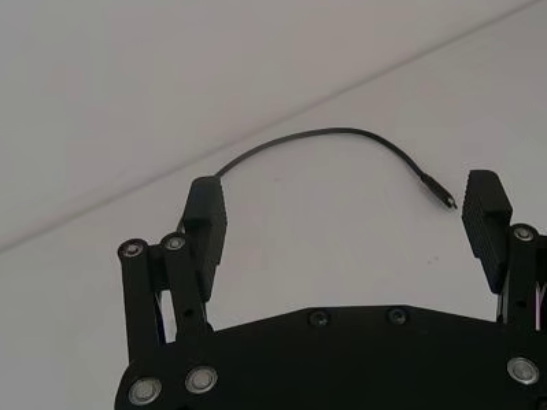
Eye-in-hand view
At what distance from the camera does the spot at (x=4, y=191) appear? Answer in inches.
The spot at (x=4, y=191) sits about 18.1 in away.
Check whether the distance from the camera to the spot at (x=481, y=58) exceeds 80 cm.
No
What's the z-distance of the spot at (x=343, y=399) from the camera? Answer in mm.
Somewhere near 100 mm.
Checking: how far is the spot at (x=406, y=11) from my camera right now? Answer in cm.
Maybe 57.0 cm.
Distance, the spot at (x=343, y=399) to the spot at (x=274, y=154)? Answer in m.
roughly 0.448 m
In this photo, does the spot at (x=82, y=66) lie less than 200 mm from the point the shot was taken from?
No
